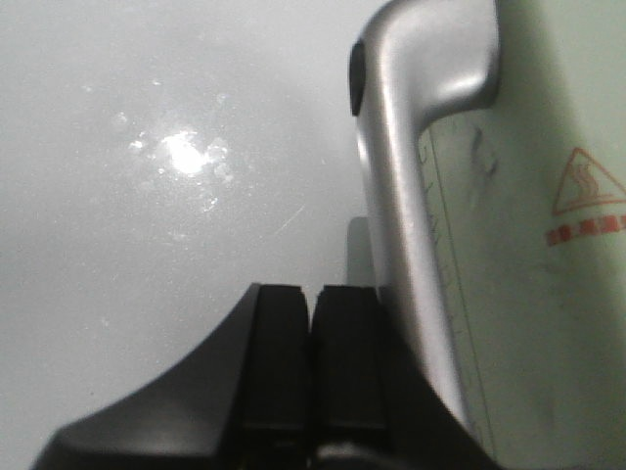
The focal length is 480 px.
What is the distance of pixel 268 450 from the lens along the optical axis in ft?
0.237

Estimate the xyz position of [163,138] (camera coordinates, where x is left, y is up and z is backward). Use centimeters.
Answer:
(11.0, 5.5, -35.2)

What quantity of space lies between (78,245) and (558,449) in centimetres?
28.8

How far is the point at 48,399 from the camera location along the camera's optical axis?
10.89 inches

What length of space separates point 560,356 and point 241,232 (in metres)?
0.246

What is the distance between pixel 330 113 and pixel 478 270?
0.838 ft

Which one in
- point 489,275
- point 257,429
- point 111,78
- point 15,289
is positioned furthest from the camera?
point 111,78

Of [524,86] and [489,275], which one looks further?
[489,275]

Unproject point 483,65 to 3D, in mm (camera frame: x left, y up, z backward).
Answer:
(-44, 39, -126)

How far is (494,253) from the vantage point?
0.149 m

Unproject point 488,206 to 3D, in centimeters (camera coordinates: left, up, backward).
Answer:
(-5.4, 0.2, -14.9)

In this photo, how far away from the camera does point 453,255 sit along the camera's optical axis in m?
0.180

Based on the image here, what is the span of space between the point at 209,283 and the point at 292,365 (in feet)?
0.802

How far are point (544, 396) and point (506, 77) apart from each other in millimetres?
86

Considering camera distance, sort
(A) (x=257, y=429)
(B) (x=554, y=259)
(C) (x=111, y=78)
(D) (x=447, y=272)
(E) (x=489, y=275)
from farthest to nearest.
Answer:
(C) (x=111, y=78) > (D) (x=447, y=272) > (E) (x=489, y=275) > (B) (x=554, y=259) > (A) (x=257, y=429)

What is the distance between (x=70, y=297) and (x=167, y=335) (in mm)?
64

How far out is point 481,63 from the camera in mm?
126

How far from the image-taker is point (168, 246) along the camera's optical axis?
323mm

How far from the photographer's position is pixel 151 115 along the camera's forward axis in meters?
0.356

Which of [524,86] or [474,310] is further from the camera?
[474,310]

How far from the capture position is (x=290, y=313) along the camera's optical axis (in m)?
0.103

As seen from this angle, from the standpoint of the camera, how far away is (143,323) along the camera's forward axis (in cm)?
30.2
